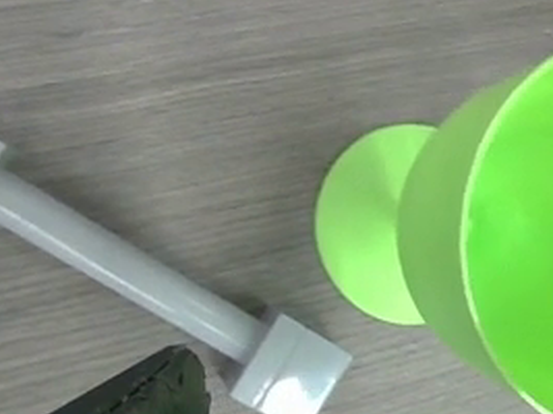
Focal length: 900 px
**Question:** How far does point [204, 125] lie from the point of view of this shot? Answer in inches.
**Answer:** Around 12.8 in

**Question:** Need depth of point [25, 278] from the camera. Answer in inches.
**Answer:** Around 12.5 in

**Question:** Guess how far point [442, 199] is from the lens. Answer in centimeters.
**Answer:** Around 18.1 cm

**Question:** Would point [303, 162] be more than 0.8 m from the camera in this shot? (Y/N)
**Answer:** N

